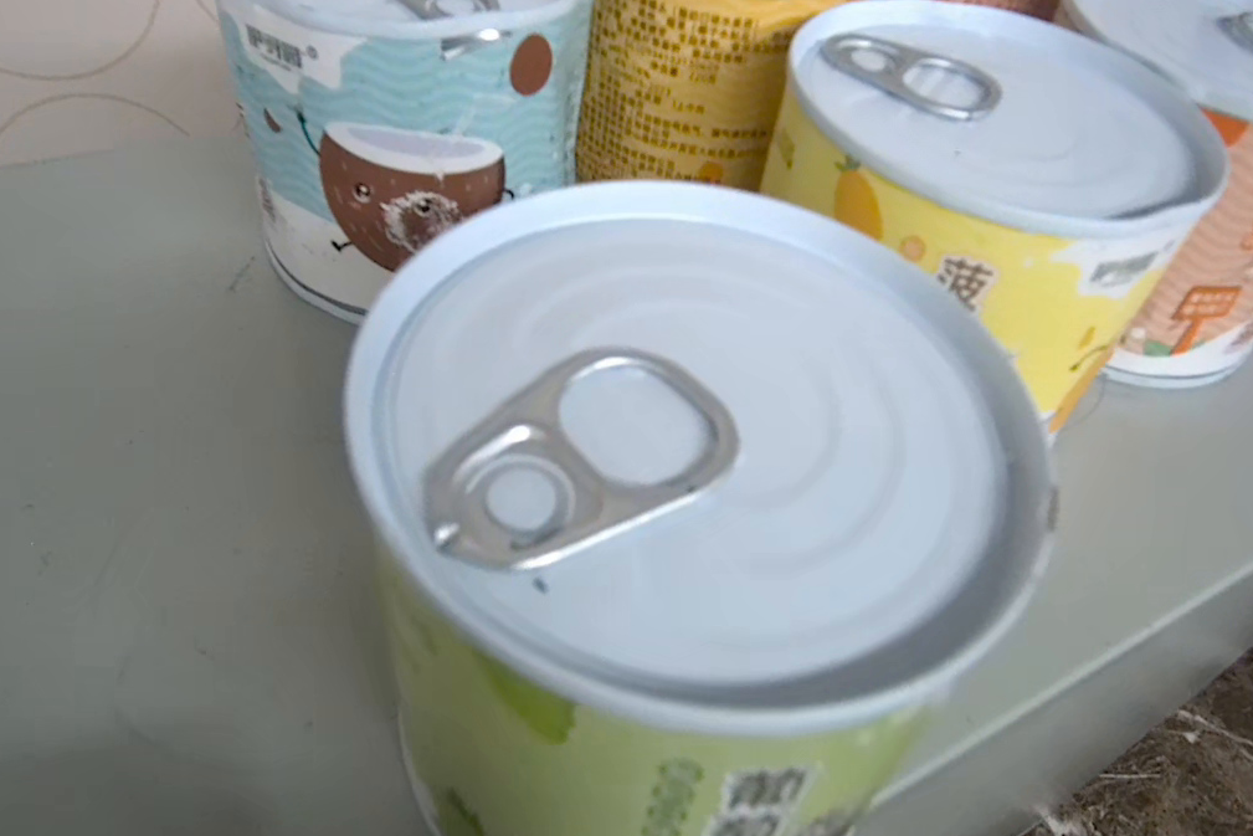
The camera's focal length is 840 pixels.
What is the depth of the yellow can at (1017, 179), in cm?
14.9
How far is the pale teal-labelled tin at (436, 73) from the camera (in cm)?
15.8
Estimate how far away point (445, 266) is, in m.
0.100
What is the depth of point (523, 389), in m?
0.088
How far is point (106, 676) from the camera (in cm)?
12.6
